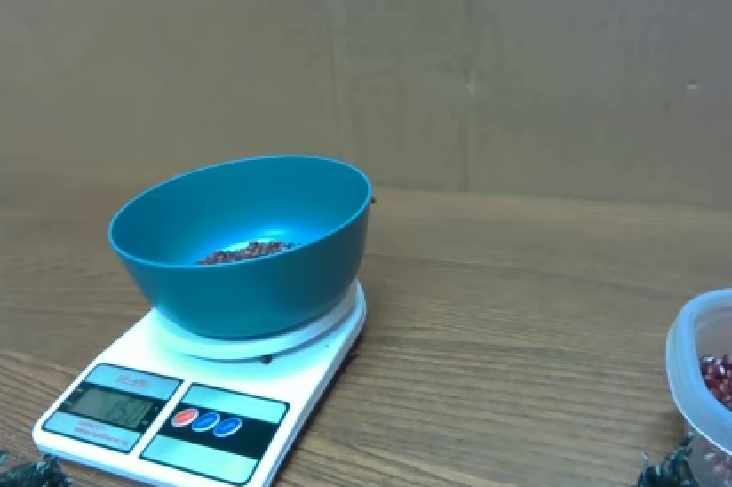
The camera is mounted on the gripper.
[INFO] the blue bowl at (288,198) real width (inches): 5.4
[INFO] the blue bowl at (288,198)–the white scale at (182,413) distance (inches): 7.4
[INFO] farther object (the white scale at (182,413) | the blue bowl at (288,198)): blue bowl
